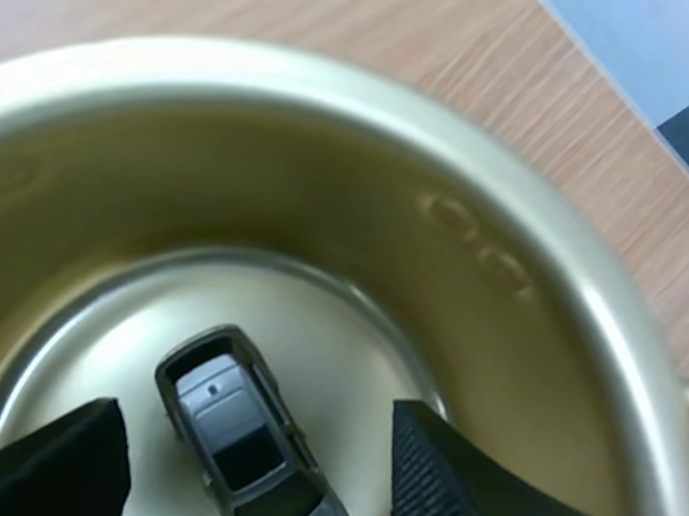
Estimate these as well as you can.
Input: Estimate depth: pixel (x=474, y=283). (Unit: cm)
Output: Approximately 12.2 centimeters
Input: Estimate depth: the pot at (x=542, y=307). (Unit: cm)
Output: Approximately 10.6 centimeters
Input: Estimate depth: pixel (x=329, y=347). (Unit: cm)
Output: Approximately 16.0 centimeters
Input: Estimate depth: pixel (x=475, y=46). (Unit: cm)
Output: Approximately 19.4 centimeters
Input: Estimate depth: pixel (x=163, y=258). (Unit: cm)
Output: Approximately 15.6 centimeters
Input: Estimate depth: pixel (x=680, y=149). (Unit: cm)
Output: Approximately 20.8 centimeters
